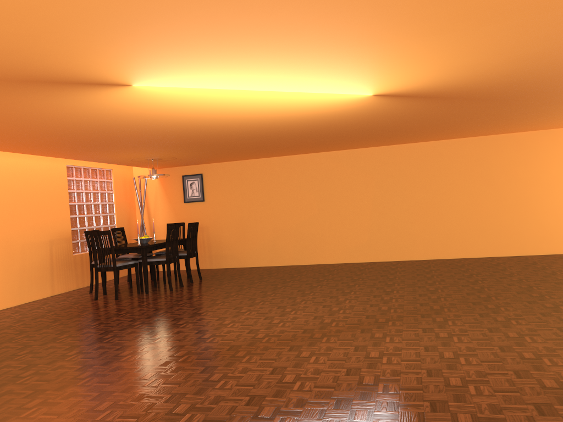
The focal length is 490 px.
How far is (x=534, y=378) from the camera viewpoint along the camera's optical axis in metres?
2.36

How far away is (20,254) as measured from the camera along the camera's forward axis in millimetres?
5789

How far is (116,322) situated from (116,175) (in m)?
4.00

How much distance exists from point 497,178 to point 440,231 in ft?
3.49

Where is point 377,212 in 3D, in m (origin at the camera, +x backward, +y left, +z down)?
(-7.28, -1.44, 0.03)

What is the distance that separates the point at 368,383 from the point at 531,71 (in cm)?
237

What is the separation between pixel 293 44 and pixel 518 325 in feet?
7.89

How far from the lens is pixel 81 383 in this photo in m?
2.77

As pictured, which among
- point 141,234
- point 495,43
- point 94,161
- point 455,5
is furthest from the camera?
point 141,234

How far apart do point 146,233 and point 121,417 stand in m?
5.94

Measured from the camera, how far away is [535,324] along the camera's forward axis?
330 cm

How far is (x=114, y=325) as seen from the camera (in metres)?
4.23

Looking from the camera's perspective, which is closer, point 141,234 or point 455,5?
point 455,5

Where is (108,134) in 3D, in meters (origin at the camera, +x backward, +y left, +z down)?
(-4.54, 1.62, -0.71)

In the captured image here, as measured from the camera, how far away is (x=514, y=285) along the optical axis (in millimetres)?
4705

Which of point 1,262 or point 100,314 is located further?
point 1,262

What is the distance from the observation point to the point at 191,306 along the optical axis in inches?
191

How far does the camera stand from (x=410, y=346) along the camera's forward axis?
300 centimetres

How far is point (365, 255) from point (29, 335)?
4.71 metres

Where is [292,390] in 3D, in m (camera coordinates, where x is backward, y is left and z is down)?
(-2.43, -0.06, 0.90)

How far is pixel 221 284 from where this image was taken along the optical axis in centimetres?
617

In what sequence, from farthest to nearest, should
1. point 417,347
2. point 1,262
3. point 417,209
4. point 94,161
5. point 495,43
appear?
point 417,209 → point 94,161 → point 1,262 → point 417,347 → point 495,43

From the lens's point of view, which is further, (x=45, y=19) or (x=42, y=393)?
(x=42, y=393)
